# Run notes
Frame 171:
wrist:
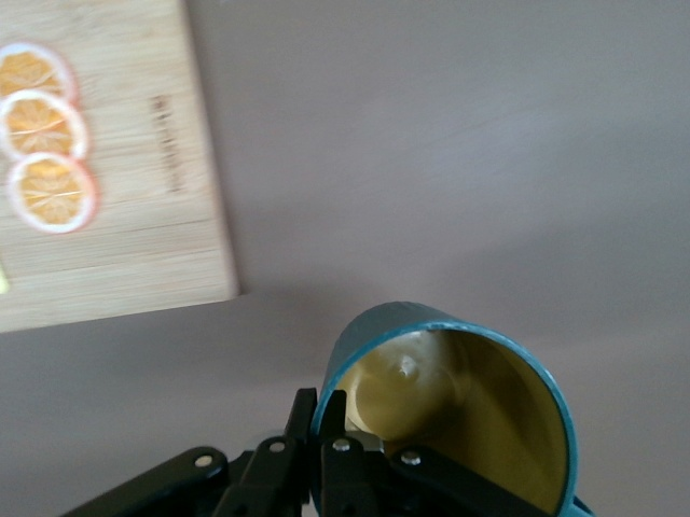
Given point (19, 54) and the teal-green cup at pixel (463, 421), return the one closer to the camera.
the teal-green cup at pixel (463, 421)
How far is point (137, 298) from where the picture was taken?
about 31.5cm
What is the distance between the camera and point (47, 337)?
about 32.9cm
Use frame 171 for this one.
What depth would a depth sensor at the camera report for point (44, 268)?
about 30.5cm
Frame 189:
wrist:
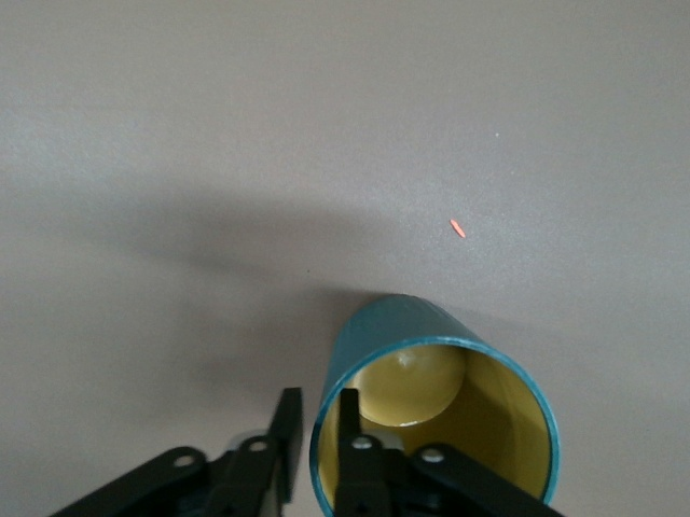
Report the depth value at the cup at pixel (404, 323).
about 15.5cm
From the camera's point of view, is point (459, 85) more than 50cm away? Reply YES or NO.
NO
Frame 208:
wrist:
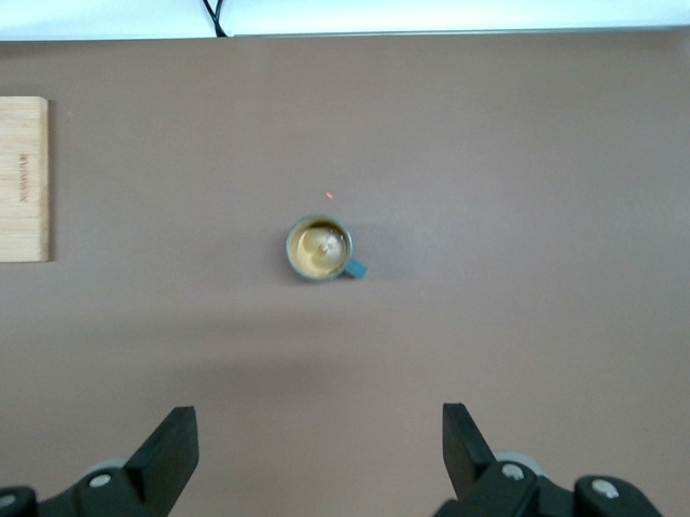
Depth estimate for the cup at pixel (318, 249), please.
about 58.9cm
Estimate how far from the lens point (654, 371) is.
about 60.2cm
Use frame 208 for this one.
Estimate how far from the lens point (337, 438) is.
about 60.0cm
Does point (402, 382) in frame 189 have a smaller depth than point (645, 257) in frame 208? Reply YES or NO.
YES
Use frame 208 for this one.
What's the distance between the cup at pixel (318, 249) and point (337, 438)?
about 27.5cm
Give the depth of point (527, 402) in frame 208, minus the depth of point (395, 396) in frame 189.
38.2cm
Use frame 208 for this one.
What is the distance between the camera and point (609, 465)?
about 59.9cm
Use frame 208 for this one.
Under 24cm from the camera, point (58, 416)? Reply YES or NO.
NO
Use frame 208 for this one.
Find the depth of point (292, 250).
about 57.1cm
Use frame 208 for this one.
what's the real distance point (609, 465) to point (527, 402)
about 15.0cm
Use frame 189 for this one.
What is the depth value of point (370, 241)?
about 21.9cm
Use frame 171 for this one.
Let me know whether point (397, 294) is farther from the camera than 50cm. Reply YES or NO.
NO
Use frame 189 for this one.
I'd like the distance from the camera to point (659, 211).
about 21.5cm
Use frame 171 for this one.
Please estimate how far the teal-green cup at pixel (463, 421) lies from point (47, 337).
about 32.2cm
